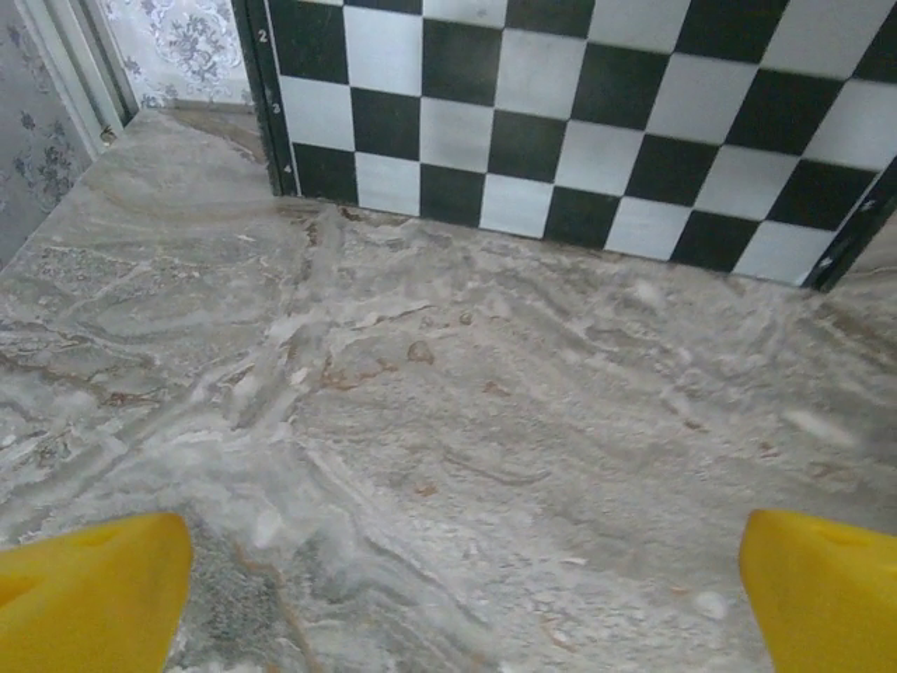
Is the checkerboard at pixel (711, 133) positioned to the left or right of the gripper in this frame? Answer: I'd say right.
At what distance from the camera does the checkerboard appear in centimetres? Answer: It's roughly 27.7 cm from the lens.
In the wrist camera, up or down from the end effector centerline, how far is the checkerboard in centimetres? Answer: Should be 4.5 cm up.
